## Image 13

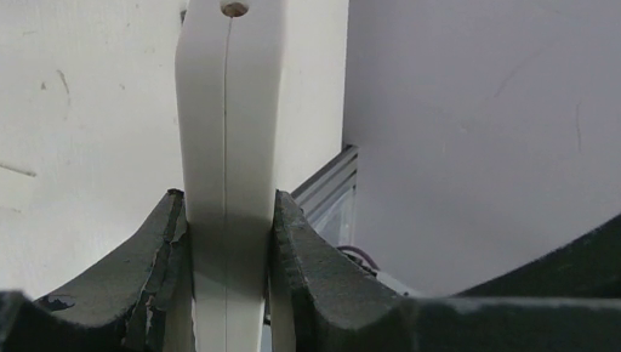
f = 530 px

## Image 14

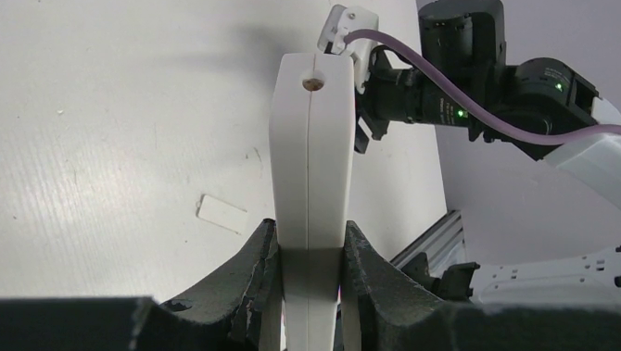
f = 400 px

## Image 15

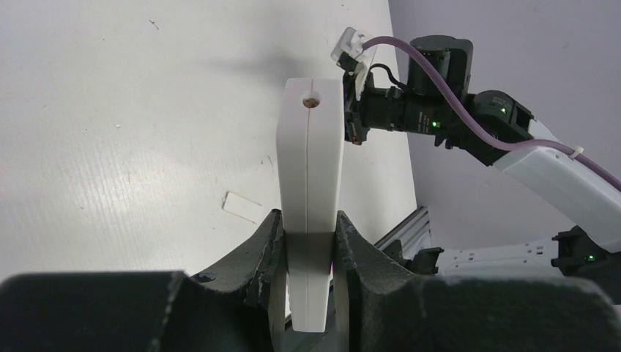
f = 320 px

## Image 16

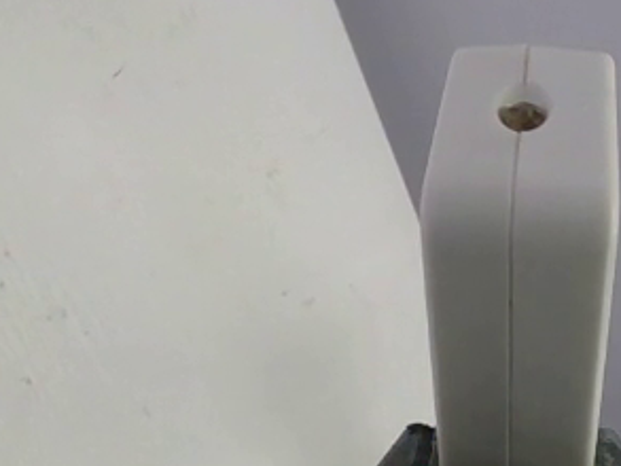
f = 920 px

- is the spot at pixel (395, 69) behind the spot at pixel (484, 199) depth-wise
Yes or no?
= Yes
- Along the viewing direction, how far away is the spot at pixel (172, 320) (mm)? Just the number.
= 562
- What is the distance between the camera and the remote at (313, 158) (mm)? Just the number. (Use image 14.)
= 93
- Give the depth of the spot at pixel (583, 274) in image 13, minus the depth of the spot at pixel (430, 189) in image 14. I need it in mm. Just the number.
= -605
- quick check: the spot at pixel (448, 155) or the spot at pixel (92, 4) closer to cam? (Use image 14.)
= spot at pixel (92, 4)
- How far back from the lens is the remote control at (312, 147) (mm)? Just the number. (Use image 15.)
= 89
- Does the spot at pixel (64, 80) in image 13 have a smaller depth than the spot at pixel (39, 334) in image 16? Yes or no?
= Yes
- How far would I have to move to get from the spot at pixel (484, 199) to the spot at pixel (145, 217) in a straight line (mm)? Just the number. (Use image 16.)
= 491
